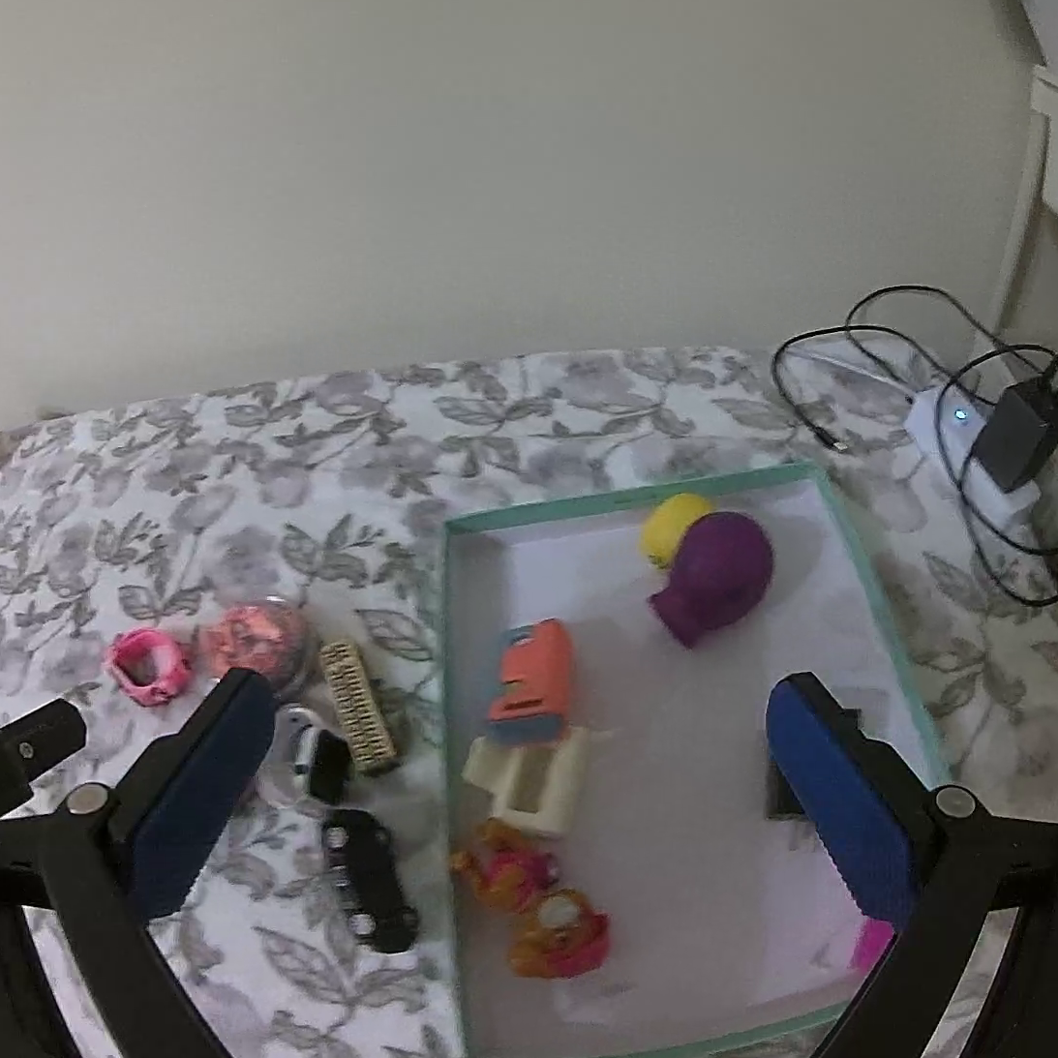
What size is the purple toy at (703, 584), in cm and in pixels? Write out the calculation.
Real size ≈ 6.6 cm
Opposite edges: (665, 623), (760, 528)
Size in pixels = sqrt((760 - 665)^2 + (623 - 528)^2) = 134 px
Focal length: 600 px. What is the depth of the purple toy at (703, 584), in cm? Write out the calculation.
Distance from the camera = focal length * real size / size in pixels = 600 * 6.6 / 134 = 29.6 cm
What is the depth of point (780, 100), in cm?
33.4
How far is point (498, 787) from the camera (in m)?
0.244
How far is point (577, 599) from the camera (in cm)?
32.5
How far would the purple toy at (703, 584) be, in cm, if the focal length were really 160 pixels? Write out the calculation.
Distance from the camera = focal length * real size / size in pixels = 160 * 6.6 / 134 = 7.9 cm
